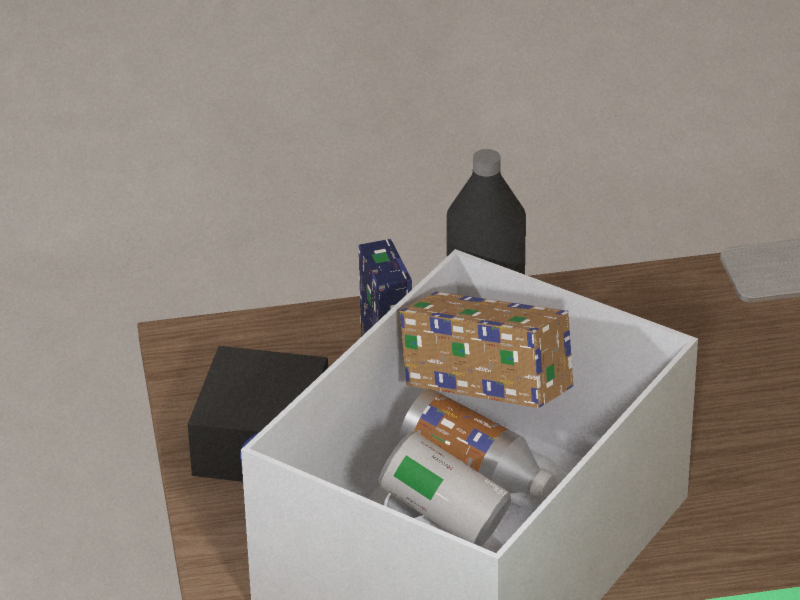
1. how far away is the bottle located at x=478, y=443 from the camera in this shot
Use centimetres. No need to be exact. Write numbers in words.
Two hundred seventy-five centimetres.
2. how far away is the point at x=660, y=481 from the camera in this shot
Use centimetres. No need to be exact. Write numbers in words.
Two hundred eighty-two centimetres.
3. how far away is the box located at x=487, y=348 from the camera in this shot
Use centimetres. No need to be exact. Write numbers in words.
Two hundred seventy-four centimetres.
